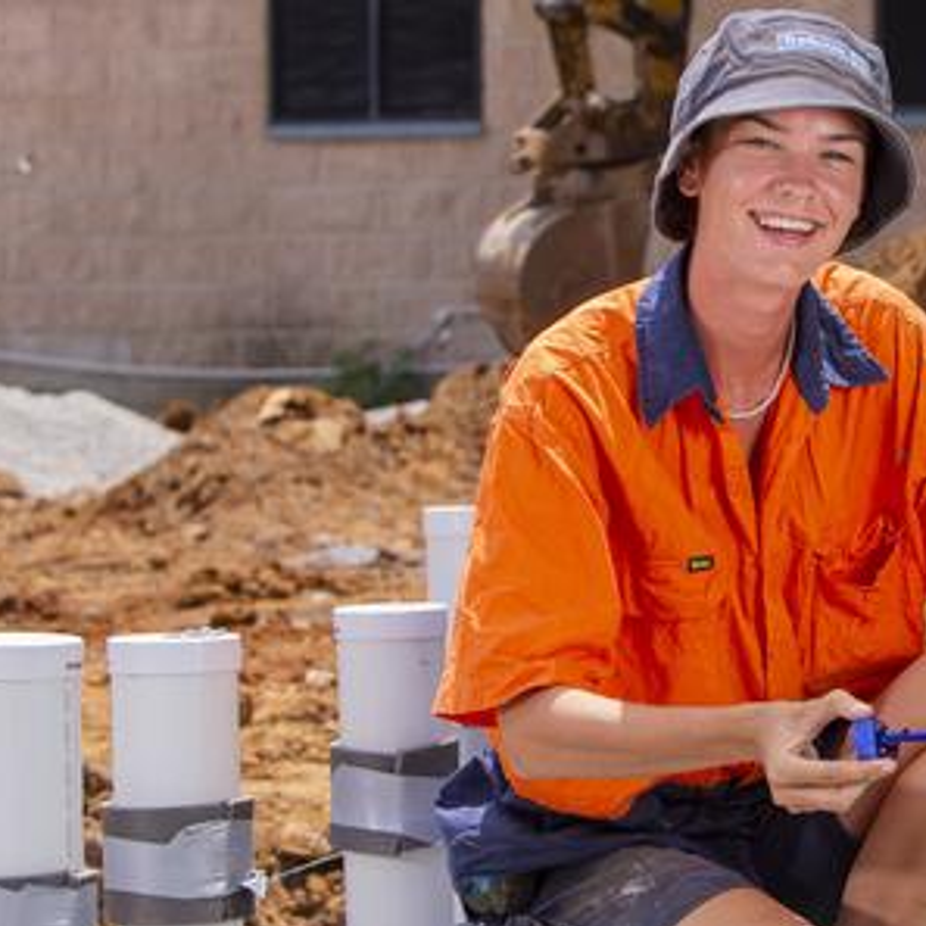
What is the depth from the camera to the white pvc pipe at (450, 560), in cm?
490.2
